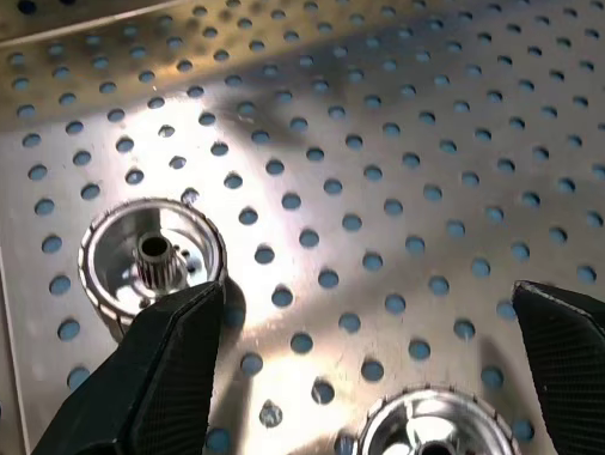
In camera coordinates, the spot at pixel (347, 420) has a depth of 12 centimetres.
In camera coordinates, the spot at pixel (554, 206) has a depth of 16 centimetres.
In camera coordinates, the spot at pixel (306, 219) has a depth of 16 centimetres.
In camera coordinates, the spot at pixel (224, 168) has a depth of 17 centimetres.
